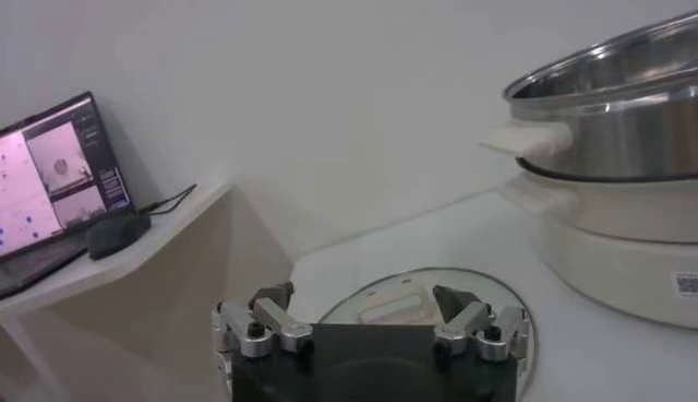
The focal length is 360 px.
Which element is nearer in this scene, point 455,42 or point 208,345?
point 455,42

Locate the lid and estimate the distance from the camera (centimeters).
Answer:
[419, 306], 40.4 centimeters

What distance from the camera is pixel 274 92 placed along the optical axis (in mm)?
671

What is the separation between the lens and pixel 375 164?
0.699 meters

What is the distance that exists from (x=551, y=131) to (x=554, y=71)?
0.630 feet

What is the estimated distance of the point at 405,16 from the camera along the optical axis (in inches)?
24.12

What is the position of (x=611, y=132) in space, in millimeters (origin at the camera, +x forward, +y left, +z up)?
(263, -193, 52)

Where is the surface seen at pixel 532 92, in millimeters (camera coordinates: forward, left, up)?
(423, -216, 130)

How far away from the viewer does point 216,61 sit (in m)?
0.662

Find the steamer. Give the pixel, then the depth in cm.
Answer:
[611, 186], 27.9 cm

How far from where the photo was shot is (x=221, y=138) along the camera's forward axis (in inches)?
27.82

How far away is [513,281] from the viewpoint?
0.444m

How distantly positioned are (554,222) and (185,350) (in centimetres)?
86.3

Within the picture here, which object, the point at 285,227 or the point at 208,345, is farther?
the point at 208,345

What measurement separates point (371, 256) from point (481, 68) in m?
0.384

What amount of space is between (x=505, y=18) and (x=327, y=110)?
34.2 centimetres

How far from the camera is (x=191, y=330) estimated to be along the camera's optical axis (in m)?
0.852

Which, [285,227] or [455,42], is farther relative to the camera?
[285,227]

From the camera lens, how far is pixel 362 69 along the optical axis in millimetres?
646
